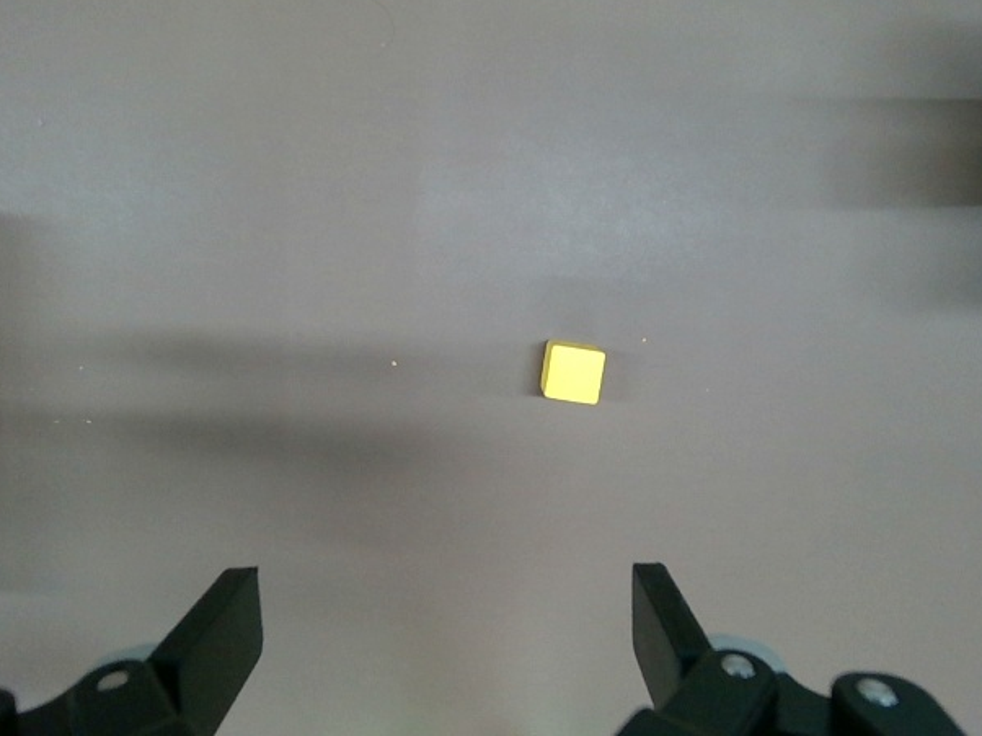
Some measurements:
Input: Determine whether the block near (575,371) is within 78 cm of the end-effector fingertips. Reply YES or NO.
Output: YES
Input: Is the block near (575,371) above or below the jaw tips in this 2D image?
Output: above
